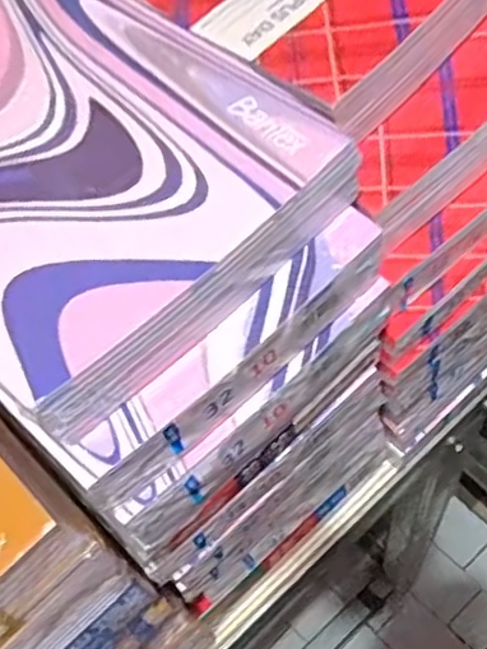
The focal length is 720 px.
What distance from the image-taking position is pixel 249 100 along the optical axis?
31.9 centimetres

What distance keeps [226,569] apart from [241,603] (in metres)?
0.06

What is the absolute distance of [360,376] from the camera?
386 mm

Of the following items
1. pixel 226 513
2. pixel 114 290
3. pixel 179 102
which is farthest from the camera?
pixel 226 513

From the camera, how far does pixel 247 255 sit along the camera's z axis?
0.947ft

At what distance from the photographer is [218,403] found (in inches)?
11.85

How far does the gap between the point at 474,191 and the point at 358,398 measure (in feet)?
0.41

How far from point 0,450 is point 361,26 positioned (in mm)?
241

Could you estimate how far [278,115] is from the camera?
31.2 cm

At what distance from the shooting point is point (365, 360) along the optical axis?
37.9 centimetres

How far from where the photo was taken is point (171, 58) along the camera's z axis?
340 millimetres

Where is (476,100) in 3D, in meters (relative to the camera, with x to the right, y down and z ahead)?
(0.113, -0.105, 0.361)

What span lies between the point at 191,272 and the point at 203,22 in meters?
0.15

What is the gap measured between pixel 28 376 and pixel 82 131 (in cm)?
11.9

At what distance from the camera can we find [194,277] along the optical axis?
0.28 metres

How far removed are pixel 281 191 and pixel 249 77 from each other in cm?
6.4

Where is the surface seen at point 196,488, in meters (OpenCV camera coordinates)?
(-0.020, 0.073, 0.315)

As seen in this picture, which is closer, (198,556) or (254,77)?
(254,77)

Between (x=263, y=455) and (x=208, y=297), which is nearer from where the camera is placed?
(x=208, y=297)

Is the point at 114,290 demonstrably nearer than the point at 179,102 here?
Yes

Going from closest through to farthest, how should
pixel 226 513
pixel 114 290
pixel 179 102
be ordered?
pixel 114 290 → pixel 179 102 → pixel 226 513

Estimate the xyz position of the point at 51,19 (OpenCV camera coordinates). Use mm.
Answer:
(-82, -130, 369)

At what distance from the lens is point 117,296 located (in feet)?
0.90
